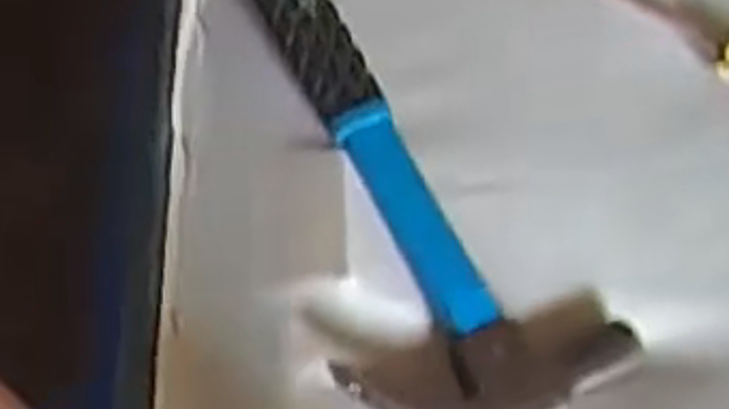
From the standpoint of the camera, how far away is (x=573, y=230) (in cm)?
50.6

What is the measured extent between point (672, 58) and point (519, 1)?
6.5 cm

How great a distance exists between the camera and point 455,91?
20.72 inches

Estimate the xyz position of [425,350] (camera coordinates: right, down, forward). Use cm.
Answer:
(2.2, 5.2, 48.0)

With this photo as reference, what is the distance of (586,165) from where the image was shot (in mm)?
515

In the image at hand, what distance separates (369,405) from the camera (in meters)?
0.48

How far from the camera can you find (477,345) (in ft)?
1.55

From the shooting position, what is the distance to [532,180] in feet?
1.69

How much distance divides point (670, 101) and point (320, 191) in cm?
14.2

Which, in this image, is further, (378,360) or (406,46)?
(406,46)

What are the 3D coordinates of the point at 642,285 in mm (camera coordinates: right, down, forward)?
(103, 30, 500)

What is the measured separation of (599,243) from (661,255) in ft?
0.08

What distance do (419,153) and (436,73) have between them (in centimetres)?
3.4

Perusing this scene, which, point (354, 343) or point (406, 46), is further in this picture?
point (406, 46)

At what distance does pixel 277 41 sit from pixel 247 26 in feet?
0.05

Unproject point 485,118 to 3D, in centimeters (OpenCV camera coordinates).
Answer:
(4.7, -3.3, 52.2)

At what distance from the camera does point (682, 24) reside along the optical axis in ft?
1.76

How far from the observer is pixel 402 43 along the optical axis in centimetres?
53.2

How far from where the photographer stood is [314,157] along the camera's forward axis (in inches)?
19.97

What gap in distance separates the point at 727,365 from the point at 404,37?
17.7 cm
